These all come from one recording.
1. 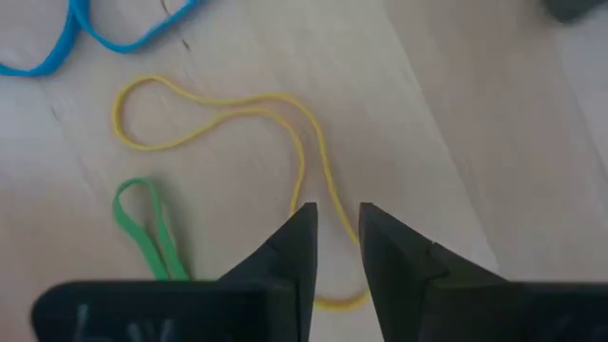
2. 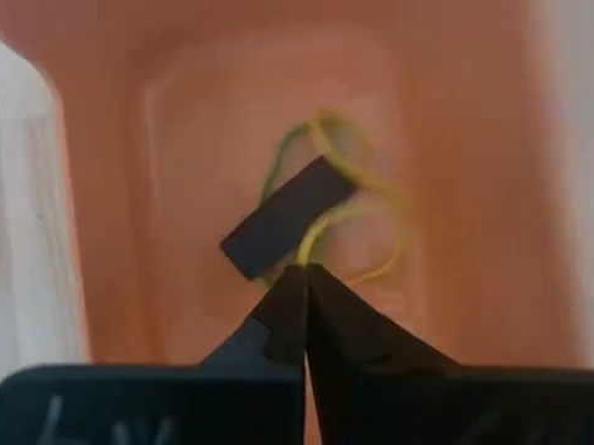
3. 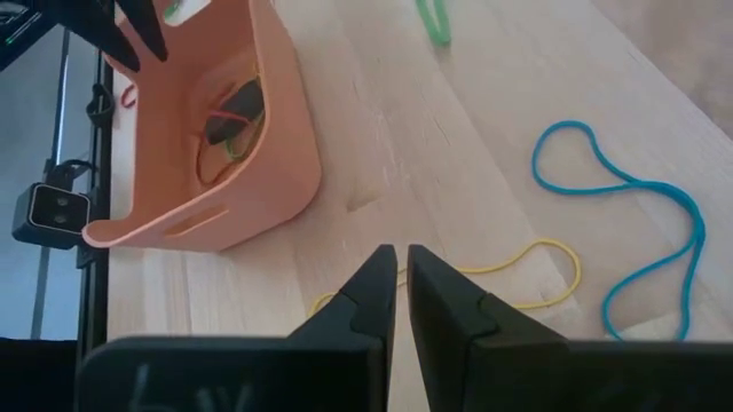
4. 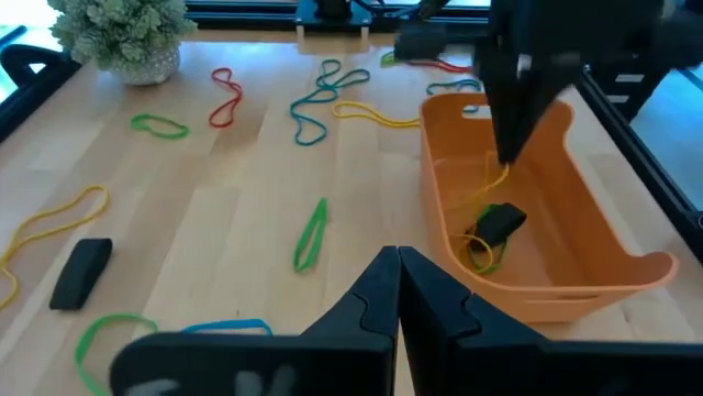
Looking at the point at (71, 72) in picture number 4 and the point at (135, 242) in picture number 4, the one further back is the point at (71, 72) in picture number 4.
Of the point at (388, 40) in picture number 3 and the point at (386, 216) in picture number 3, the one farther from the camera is the point at (388, 40) in picture number 3.
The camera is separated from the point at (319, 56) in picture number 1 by 4.6 inches.
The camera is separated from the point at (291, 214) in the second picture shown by 6.5 inches.
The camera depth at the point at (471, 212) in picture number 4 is 13.2 inches.
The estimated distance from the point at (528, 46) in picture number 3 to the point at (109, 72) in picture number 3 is 18.8 inches.
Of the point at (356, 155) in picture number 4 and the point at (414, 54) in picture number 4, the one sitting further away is the point at (356, 155) in picture number 4.
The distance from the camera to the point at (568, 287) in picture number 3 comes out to 7.0 inches.
